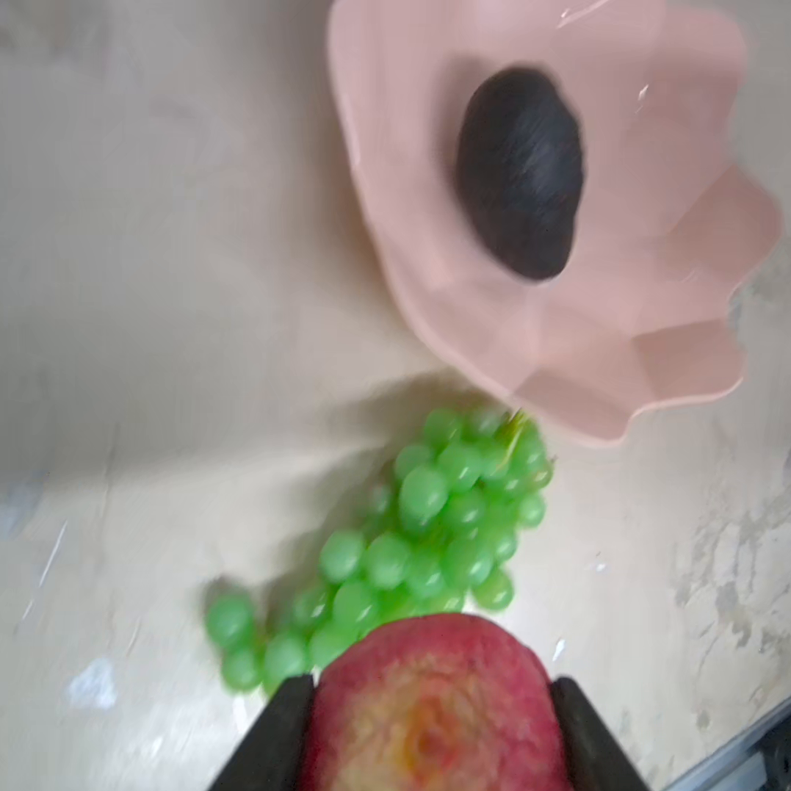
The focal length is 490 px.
**The small red apple is the destination. Which way should the wide shiny pink bowl near x=598, y=344 be pushed: left or right? Format: JSON**
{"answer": "left"}

**For the wide shiny pink bowl near x=598, y=344 to reach the small red apple, which depth direction relative to the camera is needed: farther or closer? Format: JSON**
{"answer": "closer"}

**what's the camera-frame offset from the small red apple near x=432, y=781 to the dark oval avocado near x=521, y=136 (left/right, up/down, forward/back)? I need it in millimeters. Positive means right and down and forward. Format: JSON**
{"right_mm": 39, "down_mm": -164, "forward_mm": 139}

